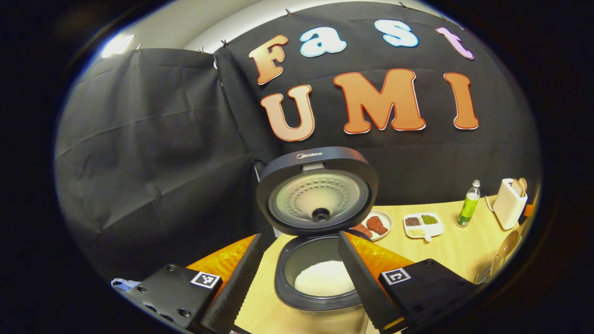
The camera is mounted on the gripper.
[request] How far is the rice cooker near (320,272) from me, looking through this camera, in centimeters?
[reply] Looks like 35.4 centimeters.
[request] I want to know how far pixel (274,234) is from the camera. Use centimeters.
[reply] The depth is 132.3 centimeters.
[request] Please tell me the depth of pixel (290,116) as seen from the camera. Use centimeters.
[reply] Pixel (290,116) sits about 81.6 centimeters away.
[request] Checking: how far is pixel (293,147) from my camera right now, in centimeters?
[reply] Maybe 88.3 centimeters.
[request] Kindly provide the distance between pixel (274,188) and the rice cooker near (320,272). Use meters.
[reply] Around 0.317 meters.
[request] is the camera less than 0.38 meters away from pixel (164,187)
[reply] no
